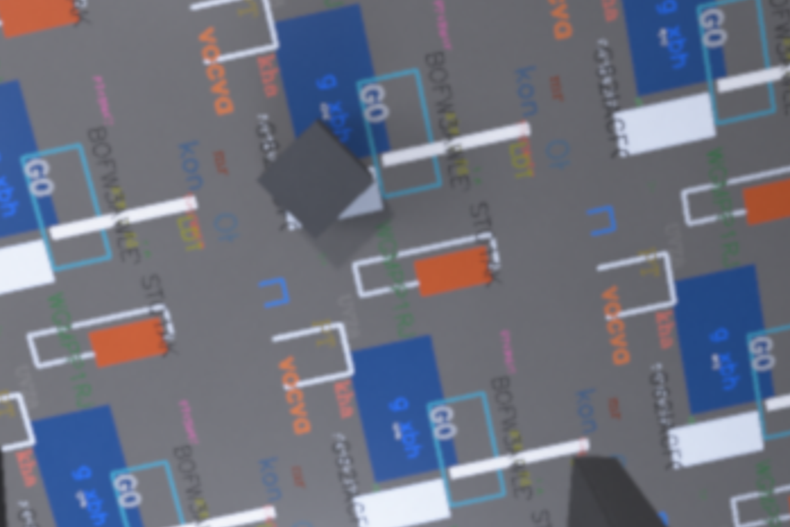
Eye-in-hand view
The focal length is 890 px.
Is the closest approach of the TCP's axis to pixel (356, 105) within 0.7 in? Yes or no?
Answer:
No.
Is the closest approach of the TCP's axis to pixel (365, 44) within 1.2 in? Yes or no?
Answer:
No.
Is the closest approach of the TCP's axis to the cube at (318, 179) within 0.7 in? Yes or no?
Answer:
Yes.
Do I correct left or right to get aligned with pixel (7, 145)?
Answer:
Left.
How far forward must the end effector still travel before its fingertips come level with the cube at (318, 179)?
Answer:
Roughly 28.7 cm.
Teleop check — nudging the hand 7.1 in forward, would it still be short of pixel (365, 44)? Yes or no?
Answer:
Yes.
